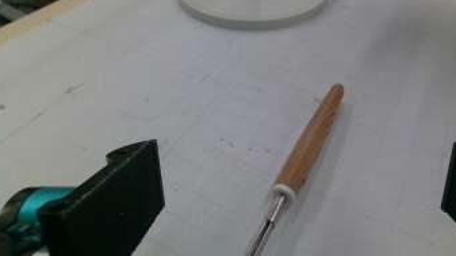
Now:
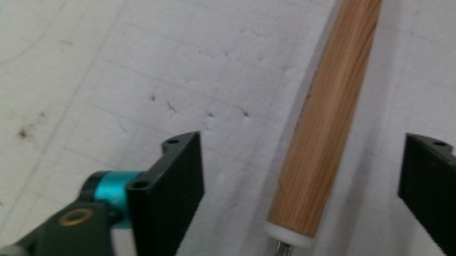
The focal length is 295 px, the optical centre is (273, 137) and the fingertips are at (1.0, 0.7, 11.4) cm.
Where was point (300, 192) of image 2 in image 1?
[291, 169]
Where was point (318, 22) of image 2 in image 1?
[309, 115]
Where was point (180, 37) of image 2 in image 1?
[239, 115]
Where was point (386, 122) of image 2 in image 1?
[340, 161]
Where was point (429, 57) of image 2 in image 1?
[365, 135]
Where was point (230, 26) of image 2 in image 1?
[264, 113]
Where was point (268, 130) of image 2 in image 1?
[279, 159]
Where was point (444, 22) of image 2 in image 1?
[374, 120]
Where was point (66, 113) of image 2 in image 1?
[178, 141]
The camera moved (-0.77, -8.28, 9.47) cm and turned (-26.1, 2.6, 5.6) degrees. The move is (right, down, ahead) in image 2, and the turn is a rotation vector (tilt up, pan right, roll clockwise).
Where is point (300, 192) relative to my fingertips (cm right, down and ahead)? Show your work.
In image 1: (291, 169)
Lens distortion: small
Corrected for the turn = (291, 169) rotated by (26.1, -2.6, -5.6) degrees = (274, 29)
Parallax in y = 29 - 192 = -163 px
Pixels from centre = 29 - 137 = -108 px
Depth = (focal length * move down - pixels from centre * move ahead) / parallax = (295 * (-8.28) - (-108) * 9.47) / (-163) = (-2442.6 - (-1022.76)) / (-163) = -1419.84 / (-163) = 8.7 cm
Right of the camera = (x - centre x) * depth / focal length = (300 - 273) * 8.7 / 295 = 0.8 cm
Down from the camera = (y - centre y) * depth / focal length = (192 - 137) * 8.7 / 295 = 1.6 cm
From the fingertips = (right, down, depth) - fingertips = (0.8, 1.6, 8.7) - (1.0, 0.7, 11.4) = (-0.2, 0.9, -2.7) cm
If I closed now, would that point be between the fingertips? maybe
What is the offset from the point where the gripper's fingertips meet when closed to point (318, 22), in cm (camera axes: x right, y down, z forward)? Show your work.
In image 1: (309, 115)
Lens distortion: small
Corrected for the turn = (309, 115) rotated by (26.1, -2.6, -5.6) degrees = (290, -39)
Parallax in y = -39 - 22 = -61 px
Pixels from centre = -39 - 137 = -176 px
Depth = (focal length * move down - pixels from centre * move ahead) / parallax = (295 * (-8.28) - (-176) * 9.47) / (-61) = (-2442.6 - (-1666.72)) / (-61) = -775.88 / (-61) = 12.7 cm
Right of the camera = (x - centre x) * depth / focal length = (318 - 273) * 12.7 / 295 = 1.9 cm
Down from the camera = (y - centre y) * depth / focal length = (22 - 137) * 12.7 / 295 = -5.0 cm
From the fingertips = (right, down, depth) - fingertips = (1.9, -5.0, 12.7) - (1.0, 0.7, 11.4) = (0.9, -5.7, 1.3) cm
If I closed now, would that point be between the fingertips? no
